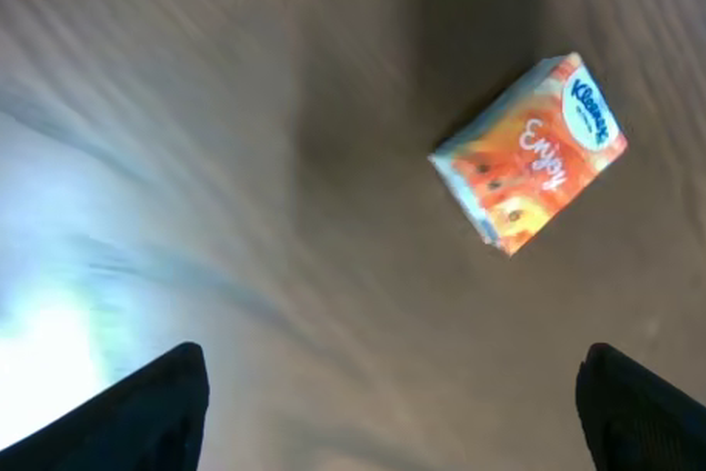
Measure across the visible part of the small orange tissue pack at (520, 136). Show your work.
Physical size ≈ 5.3 cm
Endpoints: (492, 102), (573, 198)
Apparent size = √((573 - 492)² + (198 - 102)²) = 126 px
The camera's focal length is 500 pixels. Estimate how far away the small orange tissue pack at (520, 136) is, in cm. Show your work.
Depth = focal length · physical size / apparent size = 500 · 5.3 / 126 = 21.0 cm
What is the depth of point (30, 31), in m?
0.171
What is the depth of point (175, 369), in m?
0.083
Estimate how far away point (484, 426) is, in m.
0.247
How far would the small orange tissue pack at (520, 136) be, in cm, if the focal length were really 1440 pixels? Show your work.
Depth = focal length · physical size / apparent size = 1440 · 5.3 / 126 = 60.6 cm
